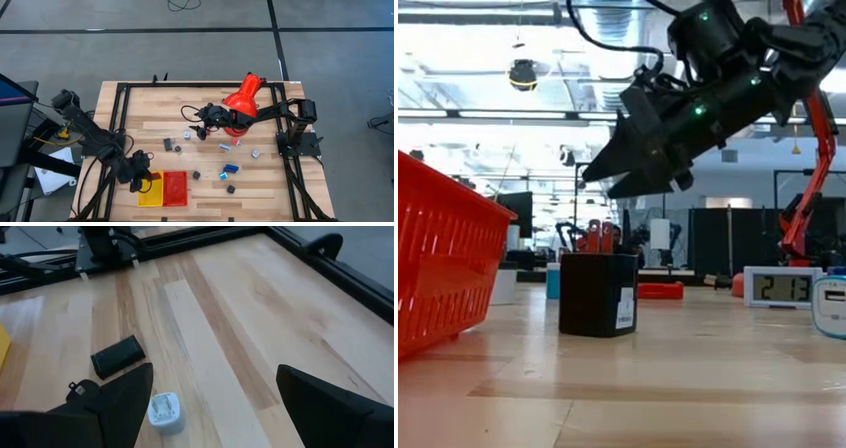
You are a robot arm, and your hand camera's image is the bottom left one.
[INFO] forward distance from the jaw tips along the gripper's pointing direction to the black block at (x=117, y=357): 135 millimeters
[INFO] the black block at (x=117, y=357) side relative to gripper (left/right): left
